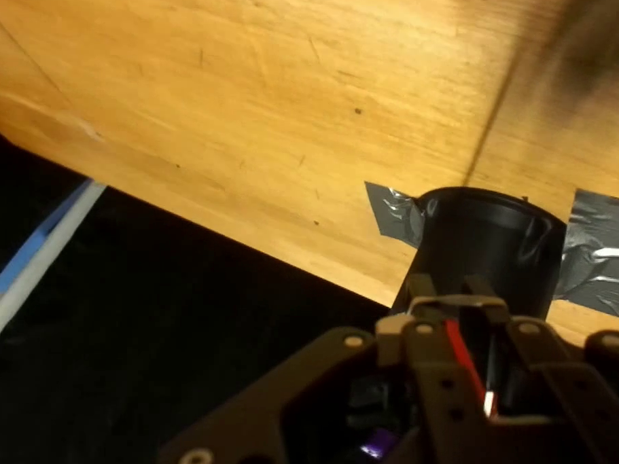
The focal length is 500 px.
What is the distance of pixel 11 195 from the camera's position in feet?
2.77

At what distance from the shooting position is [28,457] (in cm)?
79.2

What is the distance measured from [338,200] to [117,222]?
0.68 meters

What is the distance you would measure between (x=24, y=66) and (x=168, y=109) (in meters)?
0.14

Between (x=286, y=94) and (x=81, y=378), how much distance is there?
727mm

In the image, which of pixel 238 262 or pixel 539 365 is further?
pixel 238 262

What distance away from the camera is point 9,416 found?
0.82m

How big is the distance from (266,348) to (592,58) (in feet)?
2.35

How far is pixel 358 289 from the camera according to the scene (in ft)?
1.70

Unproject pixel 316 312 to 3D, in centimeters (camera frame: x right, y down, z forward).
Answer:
(1.2, 13.3, 82.7)

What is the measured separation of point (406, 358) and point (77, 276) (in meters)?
0.88

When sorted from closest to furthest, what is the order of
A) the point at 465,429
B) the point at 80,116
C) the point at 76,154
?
1. the point at 465,429
2. the point at 80,116
3. the point at 76,154

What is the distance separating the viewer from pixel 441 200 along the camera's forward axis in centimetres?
27.4

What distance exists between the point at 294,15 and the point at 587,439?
19.1cm

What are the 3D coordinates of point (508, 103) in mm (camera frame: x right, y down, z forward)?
(81, -52, 195)

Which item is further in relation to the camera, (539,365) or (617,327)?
(617,327)

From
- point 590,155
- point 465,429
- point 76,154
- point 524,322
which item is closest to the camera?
point 465,429

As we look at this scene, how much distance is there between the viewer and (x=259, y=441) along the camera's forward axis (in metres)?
0.09

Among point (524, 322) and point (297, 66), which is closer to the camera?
point (524, 322)

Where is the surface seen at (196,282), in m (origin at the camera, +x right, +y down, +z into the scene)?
(-0.189, 0.086, 0.868)

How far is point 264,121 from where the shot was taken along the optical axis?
0.30m

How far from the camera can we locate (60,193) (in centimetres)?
90.6

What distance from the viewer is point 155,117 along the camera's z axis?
374mm
